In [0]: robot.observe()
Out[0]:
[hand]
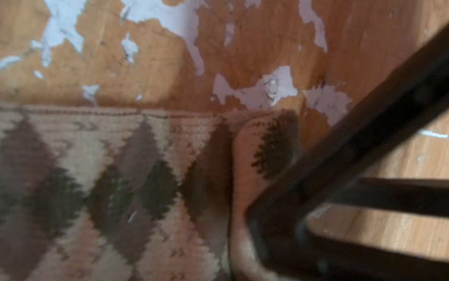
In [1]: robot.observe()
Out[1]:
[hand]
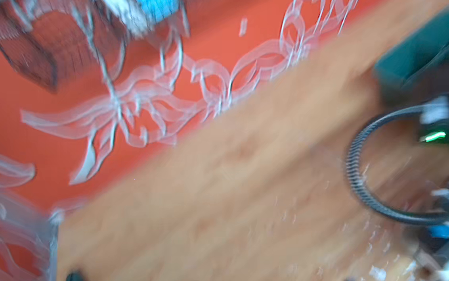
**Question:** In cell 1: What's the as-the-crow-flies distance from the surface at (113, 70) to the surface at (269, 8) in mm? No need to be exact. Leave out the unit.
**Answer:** 373

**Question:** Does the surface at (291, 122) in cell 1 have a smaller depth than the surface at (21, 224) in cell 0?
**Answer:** no

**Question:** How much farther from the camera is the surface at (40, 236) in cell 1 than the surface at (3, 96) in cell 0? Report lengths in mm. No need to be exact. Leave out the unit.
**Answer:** 592

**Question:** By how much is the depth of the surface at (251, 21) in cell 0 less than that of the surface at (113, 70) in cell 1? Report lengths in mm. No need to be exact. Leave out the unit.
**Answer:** 495

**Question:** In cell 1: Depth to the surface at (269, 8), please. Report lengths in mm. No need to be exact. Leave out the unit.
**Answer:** 635

